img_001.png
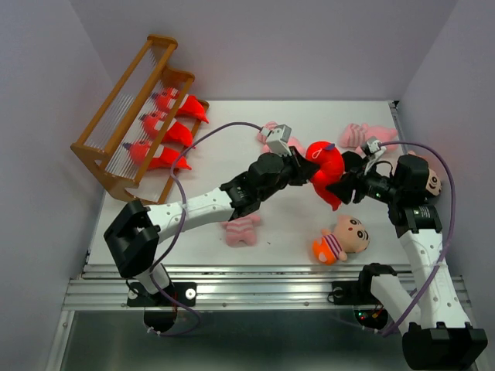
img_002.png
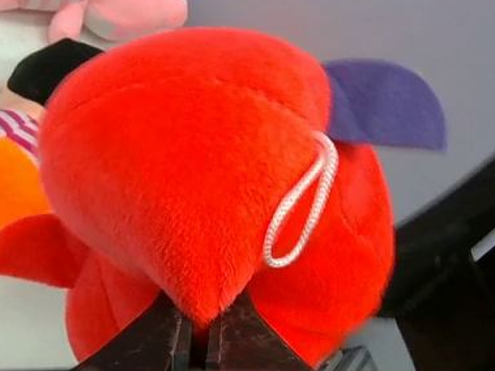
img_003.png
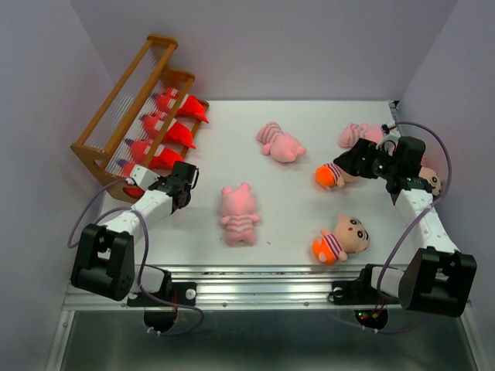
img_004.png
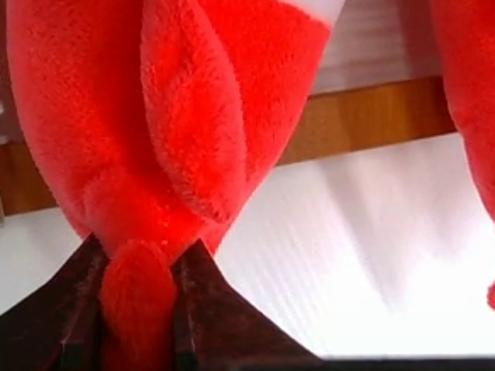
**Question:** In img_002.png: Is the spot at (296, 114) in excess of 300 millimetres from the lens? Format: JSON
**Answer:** {"answer": false}

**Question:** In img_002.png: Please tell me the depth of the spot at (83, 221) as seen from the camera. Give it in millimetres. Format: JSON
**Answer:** {"answer_mm": 122}

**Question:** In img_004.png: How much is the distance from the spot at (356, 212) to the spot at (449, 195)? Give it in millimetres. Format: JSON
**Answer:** {"answer_mm": 41}

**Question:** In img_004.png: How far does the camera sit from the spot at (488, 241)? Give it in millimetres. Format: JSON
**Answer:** {"answer_mm": 269}

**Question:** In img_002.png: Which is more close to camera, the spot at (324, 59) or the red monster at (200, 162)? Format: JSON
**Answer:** {"answer": "red monster at (200, 162)"}

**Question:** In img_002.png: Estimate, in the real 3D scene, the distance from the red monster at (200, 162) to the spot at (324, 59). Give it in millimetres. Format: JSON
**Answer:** {"answer_mm": 517}

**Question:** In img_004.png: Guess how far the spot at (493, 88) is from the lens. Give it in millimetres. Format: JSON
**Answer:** {"answer_mm": 193}

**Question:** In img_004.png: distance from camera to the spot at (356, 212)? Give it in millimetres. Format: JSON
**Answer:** {"answer_mm": 247}

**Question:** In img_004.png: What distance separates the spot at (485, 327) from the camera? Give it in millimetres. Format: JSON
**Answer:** {"answer_mm": 269}

